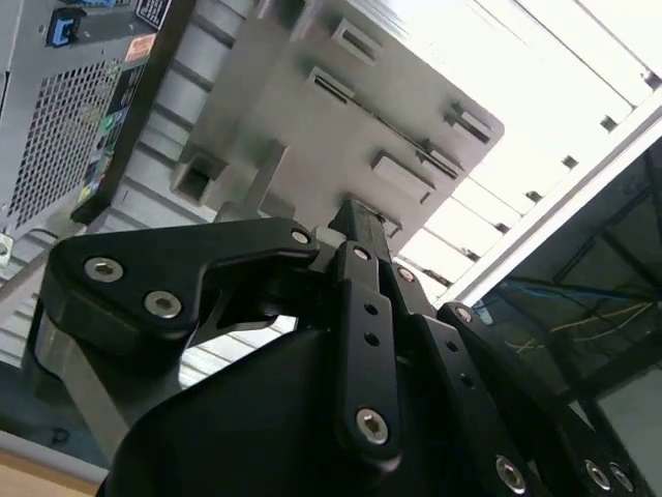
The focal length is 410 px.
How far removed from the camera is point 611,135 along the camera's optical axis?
0.338 meters

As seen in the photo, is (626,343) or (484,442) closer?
(484,442)

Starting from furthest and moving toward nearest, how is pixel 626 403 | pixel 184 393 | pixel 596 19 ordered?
pixel 626 403 → pixel 596 19 → pixel 184 393

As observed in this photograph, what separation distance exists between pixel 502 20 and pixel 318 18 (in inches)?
5.31

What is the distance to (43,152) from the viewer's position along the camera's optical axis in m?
0.237

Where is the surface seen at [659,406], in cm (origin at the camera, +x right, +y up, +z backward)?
(96.1, -46.9, -118.1)

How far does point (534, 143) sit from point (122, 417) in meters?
0.367

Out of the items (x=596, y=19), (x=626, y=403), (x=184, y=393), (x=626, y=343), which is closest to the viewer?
(x=184, y=393)

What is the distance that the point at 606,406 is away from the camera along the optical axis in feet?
4.326

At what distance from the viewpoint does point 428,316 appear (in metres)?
0.112

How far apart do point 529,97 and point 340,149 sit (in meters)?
0.156

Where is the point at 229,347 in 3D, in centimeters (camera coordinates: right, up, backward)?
(-11.9, -12.1, -48.5)

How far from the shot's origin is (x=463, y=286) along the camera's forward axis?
0.425 meters

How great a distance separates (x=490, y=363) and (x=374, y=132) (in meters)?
0.261

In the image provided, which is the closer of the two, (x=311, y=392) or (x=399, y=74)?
(x=311, y=392)

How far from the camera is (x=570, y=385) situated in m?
1.504

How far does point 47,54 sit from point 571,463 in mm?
245

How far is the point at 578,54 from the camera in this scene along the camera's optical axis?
0.307 meters

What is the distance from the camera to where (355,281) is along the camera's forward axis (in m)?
0.102

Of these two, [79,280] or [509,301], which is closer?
[79,280]

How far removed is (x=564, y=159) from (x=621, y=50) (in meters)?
0.089

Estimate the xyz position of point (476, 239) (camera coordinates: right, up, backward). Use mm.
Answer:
(142, 6, -397)

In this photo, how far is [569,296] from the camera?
1.331 metres
